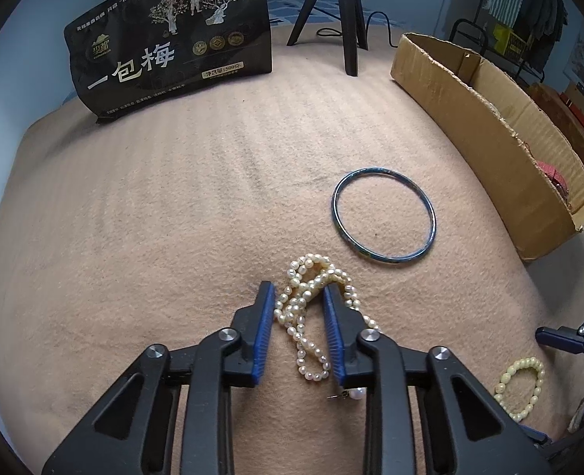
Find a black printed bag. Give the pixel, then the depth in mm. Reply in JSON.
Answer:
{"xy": [172, 50], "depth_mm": 168}

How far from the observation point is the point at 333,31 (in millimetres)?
293

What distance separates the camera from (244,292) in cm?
12.1

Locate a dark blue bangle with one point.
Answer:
[385, 215]

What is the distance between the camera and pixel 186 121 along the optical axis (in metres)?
0.18

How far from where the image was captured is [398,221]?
0.453 ft

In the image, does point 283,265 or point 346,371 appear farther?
point 283,265

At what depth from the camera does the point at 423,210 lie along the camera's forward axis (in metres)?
0.14

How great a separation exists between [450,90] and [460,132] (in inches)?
1.51

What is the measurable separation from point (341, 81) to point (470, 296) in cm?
23.6

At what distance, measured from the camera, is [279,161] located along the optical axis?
15.9cm

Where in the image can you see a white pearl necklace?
(307,296)

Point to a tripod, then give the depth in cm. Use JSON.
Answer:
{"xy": [346, 27], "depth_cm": 19.6}

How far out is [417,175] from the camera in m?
0.15

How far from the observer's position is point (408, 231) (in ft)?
0.44

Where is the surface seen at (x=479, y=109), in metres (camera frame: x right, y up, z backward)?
(0.142, 0.095, -0.118)

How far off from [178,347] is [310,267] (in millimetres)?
84

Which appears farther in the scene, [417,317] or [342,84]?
[342,84]

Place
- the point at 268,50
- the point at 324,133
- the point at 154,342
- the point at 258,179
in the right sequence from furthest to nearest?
the point at 268,50
the point at 324,133
the point at 258,179
the point at 154,342

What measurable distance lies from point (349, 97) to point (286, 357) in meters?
0.22

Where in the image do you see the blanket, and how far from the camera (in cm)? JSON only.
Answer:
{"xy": [141, 217], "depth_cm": 14.1}

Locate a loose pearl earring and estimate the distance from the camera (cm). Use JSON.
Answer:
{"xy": [354, 394], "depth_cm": 9.5}

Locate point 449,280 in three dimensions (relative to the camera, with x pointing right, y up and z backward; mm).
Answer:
(95, -27, -121)
